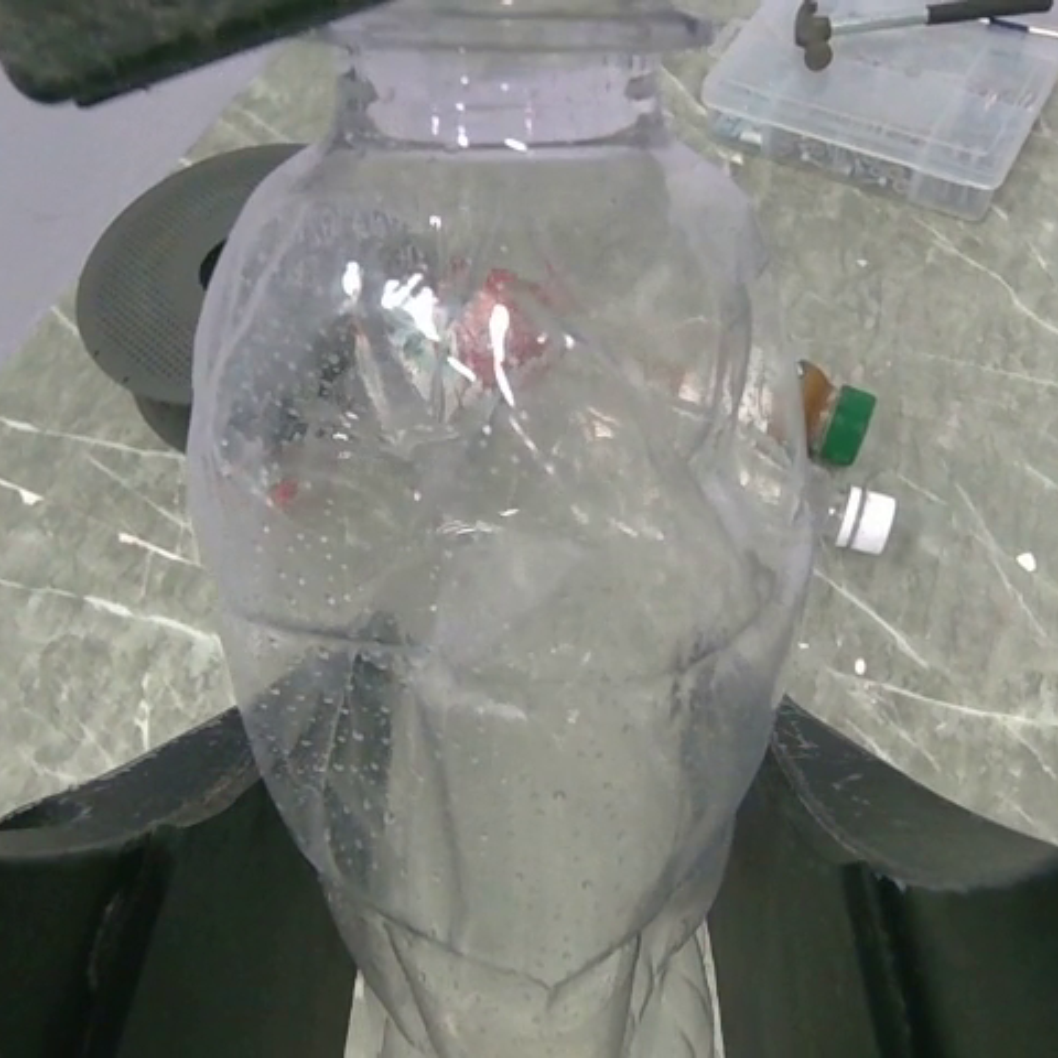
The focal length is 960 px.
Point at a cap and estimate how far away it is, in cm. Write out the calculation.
Pixel: (845, 435)
Endpoints: (833, 464), (859, 392)
Apparent size = √((859 − 833)² + (464 − 392)²) = 77 px
Actual size ≈ 4.0 cm
Distance = focal length × actual size ÷ apparent size = 960 × 4.0 ÷ 77 = 49.9 cm
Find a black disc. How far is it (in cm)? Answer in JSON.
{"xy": [144, 281], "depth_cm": 55.3}
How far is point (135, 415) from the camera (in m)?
0.589
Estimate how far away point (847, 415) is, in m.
0.495
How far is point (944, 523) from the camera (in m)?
0.504
